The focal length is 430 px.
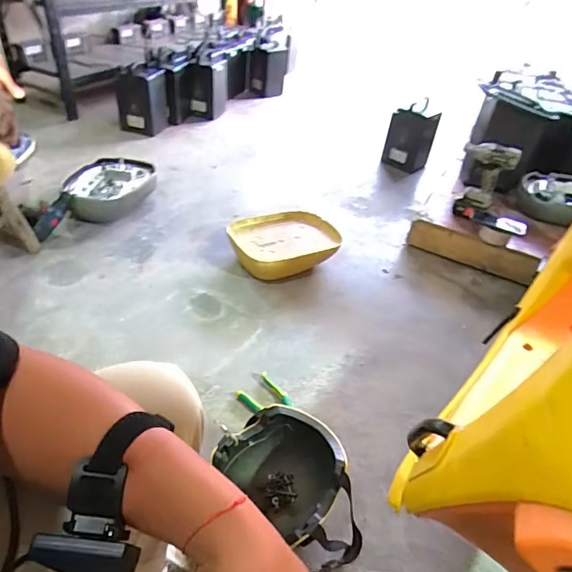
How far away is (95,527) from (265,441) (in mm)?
538

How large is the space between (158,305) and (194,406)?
2.612ft

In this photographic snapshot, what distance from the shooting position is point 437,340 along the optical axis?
119.7 centimetres

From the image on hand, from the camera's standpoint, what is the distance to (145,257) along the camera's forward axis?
52.92 inches

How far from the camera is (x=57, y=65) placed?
6.092 ft

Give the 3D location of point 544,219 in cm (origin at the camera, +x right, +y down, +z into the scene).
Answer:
(88.5, -22.9, 150.7)

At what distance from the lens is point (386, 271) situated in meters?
1.418

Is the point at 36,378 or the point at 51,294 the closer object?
the point at 36,378

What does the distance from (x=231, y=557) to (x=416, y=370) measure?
914 mm

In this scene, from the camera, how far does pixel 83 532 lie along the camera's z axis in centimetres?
29.9

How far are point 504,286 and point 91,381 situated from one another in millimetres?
1373

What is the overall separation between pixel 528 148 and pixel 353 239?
31.94 inches

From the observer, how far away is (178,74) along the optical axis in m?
1.983

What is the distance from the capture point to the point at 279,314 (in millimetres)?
1219

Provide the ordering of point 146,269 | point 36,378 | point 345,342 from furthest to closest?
point 146,269, point 345,342, point 36,378

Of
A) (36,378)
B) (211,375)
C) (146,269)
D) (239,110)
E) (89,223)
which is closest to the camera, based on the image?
(36,378)

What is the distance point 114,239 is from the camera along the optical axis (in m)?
1.427

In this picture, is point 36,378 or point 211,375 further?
point 211,375

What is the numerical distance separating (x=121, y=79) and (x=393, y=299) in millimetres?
1415

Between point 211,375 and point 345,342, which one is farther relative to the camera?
point 345,342

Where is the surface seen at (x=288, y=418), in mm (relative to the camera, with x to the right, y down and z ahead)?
(4, 247, 805)

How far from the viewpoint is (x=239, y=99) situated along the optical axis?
2.231 m

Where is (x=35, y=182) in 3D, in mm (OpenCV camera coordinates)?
(-949, -389, 1630)
